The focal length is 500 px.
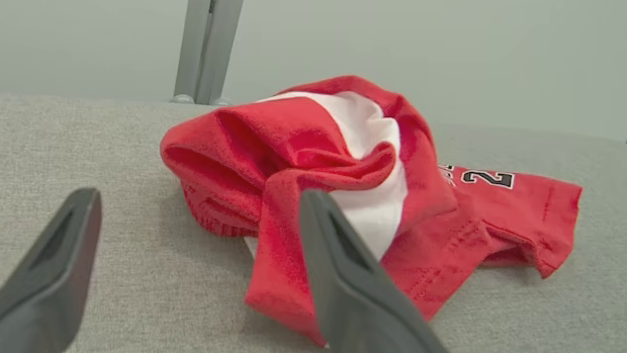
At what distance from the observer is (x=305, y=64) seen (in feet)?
2.582

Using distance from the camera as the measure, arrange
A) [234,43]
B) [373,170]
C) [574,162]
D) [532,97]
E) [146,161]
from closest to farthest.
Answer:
[373,170] → [146,161] → [574,162] → [234,43] → [532,97]

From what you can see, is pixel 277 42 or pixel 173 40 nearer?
pixel 173 40

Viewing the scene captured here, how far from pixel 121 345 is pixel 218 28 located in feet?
1.883

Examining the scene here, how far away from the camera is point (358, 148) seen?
0.243 metres

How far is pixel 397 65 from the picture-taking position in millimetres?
863

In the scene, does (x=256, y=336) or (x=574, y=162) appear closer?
(x=256, y=336)

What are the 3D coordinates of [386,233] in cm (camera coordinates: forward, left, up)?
(22.4, -3.0, -2.4)

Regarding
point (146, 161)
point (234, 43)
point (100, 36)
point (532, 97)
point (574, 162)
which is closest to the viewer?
point (146, 161)

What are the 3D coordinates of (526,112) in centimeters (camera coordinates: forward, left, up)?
(105.4, -39.1, 12.1)

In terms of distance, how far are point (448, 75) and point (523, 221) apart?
62.7 cm

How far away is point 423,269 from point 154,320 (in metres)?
0.131

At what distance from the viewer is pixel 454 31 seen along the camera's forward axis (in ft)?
2.857

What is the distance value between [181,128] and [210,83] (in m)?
0.537

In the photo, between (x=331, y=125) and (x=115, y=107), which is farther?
(x=115, y=107)

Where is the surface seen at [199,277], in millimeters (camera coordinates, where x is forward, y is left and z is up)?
(248, 57, -52)

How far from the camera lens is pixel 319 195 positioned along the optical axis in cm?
10.4

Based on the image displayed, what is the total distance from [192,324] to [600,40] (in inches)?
40.18

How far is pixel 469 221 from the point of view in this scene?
26.5 cm

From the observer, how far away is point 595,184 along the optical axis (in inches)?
20.36

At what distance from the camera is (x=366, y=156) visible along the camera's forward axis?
236 millimetres

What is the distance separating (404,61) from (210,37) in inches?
13.02

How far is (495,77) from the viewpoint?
967mm
